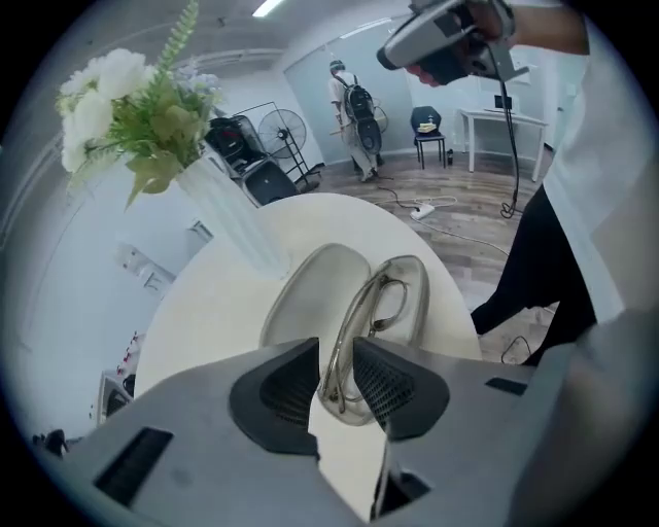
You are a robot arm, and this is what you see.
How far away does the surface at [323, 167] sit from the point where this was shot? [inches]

Approximately 128.6in

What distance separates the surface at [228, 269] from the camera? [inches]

Approximately 14.7in

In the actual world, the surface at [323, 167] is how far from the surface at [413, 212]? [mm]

Approximately 2834mm

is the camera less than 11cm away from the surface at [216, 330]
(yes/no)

No

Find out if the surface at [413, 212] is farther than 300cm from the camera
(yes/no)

No

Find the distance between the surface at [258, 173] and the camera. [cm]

Approximately 79.9cm

